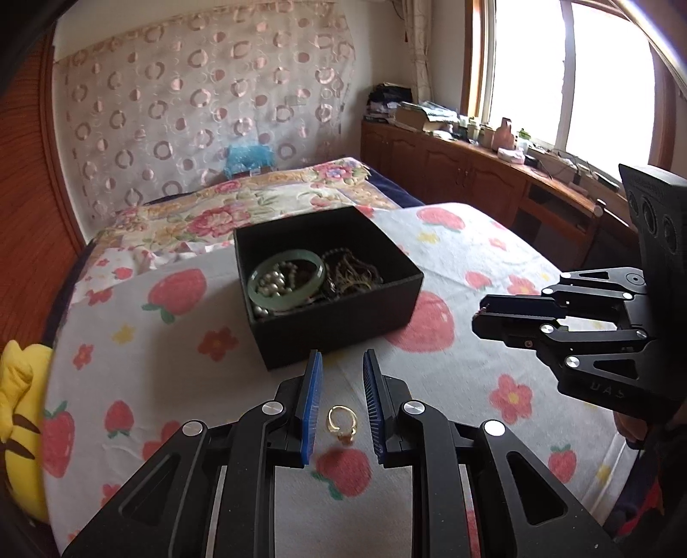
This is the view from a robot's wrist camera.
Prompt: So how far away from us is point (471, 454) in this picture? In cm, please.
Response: about 6.2 cm

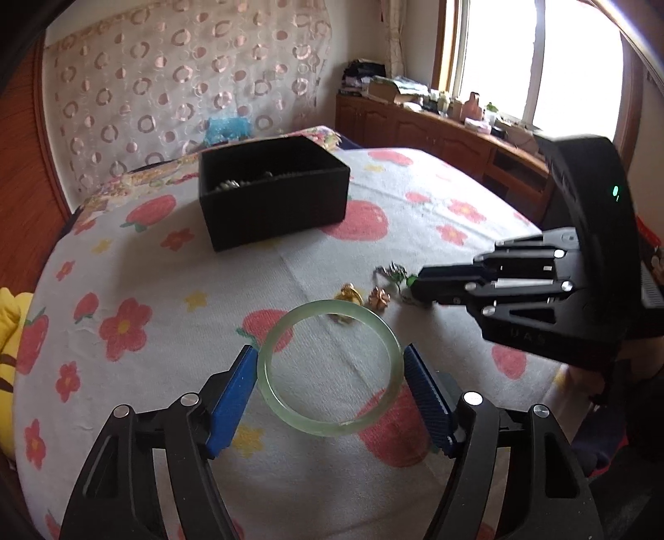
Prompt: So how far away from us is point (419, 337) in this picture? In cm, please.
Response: about 16.0 cm

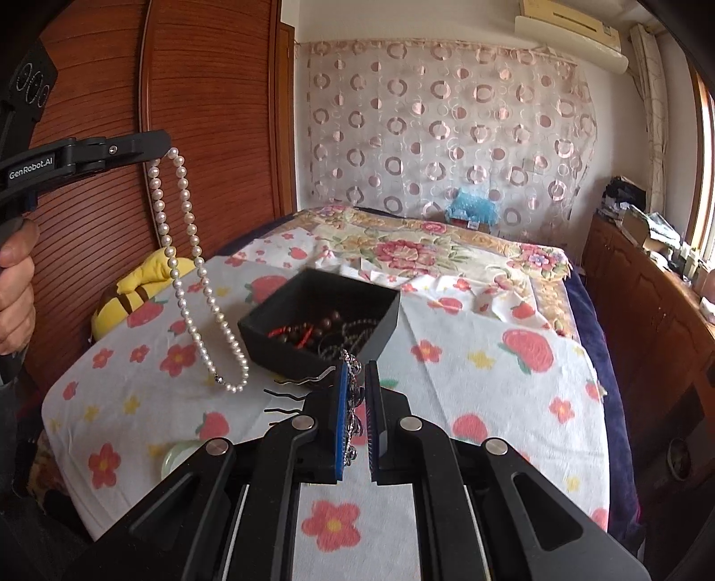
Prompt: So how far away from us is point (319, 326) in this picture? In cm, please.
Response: about 30.1 cm

